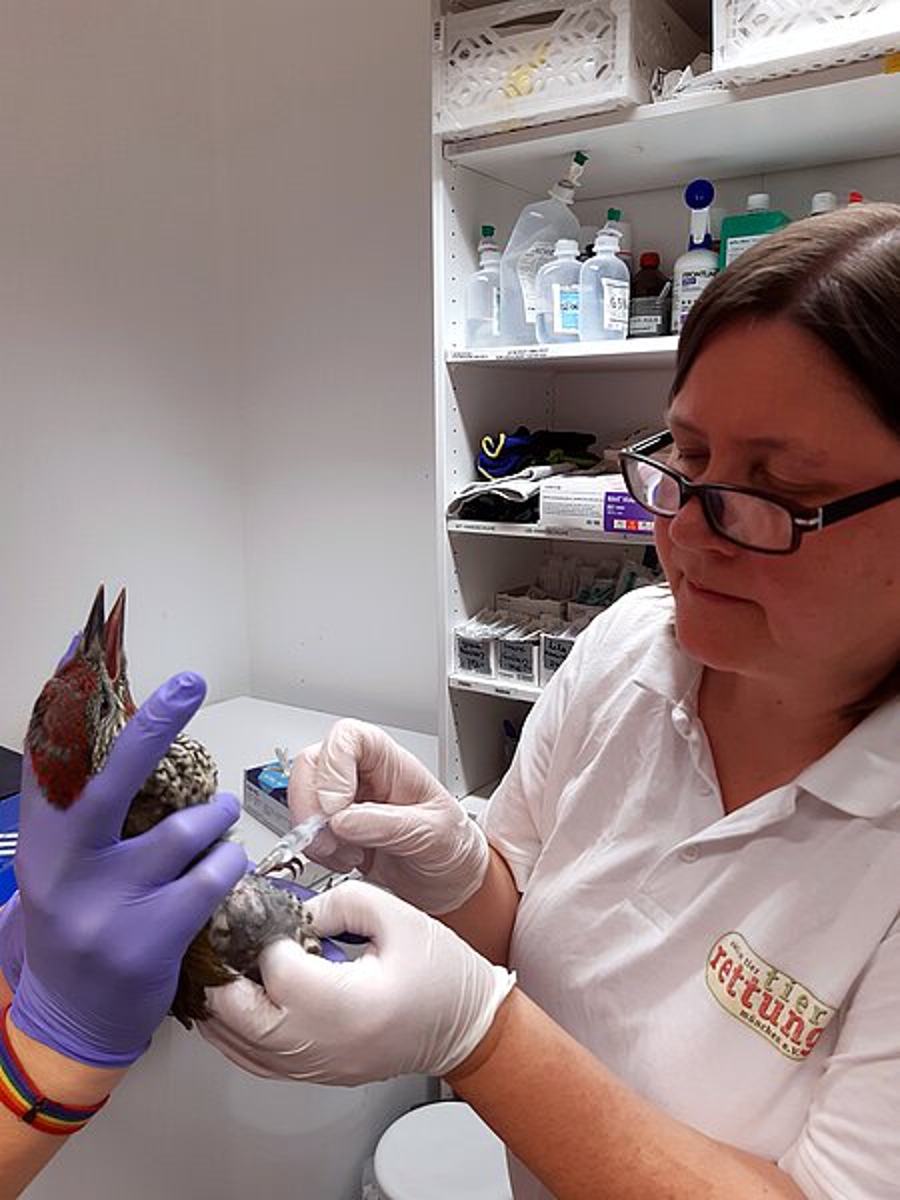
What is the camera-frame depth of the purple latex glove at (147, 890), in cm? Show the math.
Edge pixels: (174, 676), (117, 1070)
True size parallel to the image plane ≈ 19.7 cm
Size in pixels = sqrt((174 - 117)^2 + (1070 - 676)^2) = 398 px
Focal length ≈ 900 px
Distance from the camera = focal length * true size / size in pixels = 900 * 19.7 / 398 = 44.5 cm
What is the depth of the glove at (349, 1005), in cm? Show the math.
Edge pixels: (271, 945), (449, 1074)
True size parallel to the image plane ≈ 11.3 cm
Size in pixels = sqrt((449 - 271)^2 + (1074 - 945)^2) = 220 px
Distance from the camera = focal length * true size / size in pixels = 900 * 11.3 / 220 = 46.2 cm
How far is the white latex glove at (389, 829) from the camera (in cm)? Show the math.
Edge pixels: (305, 748), (462, 904)
True size parallel to the image plane ≈ 12.9 cm
Size in pixels = sqrt((462 - 305)^2 + (904 - 748)^2) = 221 px
Distance from the camera = focal length * true size / size in pixels = 900 * 12.9 / 221 = 52.5 cm
